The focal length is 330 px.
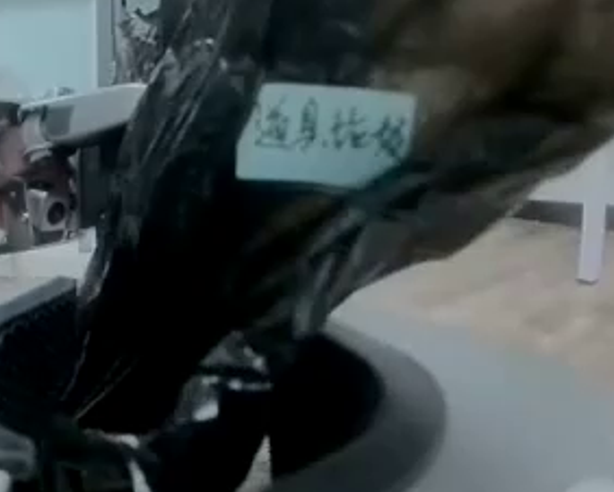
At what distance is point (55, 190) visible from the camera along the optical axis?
0.188 meters

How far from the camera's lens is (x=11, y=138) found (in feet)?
0.510

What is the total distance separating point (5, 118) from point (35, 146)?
3.4 cm

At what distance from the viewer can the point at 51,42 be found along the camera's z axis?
1.019 m

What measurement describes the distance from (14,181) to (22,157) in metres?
0.021

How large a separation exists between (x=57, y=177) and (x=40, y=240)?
5.1cm

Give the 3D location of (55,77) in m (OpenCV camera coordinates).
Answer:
(-1.149, -0.745, 1.079)

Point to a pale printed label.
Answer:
[329, 138]

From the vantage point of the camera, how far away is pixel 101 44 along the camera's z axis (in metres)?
1.099

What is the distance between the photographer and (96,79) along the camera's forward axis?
3.797 feet

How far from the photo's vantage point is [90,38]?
1095mm

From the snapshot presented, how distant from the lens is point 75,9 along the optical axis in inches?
40.10

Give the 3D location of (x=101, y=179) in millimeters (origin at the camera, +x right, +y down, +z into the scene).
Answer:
(-143, -40, 201)

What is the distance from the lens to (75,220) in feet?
0.692

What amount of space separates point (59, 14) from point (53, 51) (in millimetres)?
213
